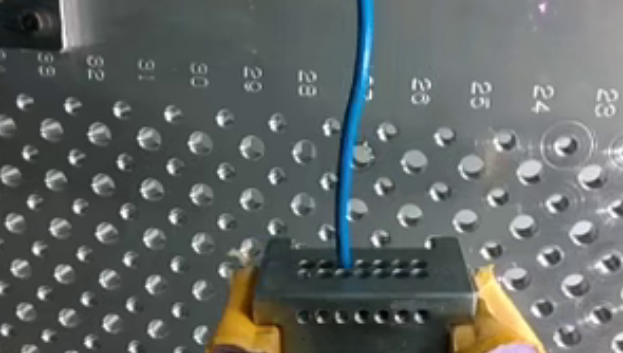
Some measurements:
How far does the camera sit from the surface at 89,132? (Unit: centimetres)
About 25.0 cm.
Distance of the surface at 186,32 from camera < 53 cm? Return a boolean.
True
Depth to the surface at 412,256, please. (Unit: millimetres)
About 128 mm.
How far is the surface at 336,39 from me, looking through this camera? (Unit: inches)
About 8.6 in.
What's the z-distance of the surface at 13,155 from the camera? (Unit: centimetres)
About 26.0 cm.
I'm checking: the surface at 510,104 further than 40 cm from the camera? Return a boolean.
False
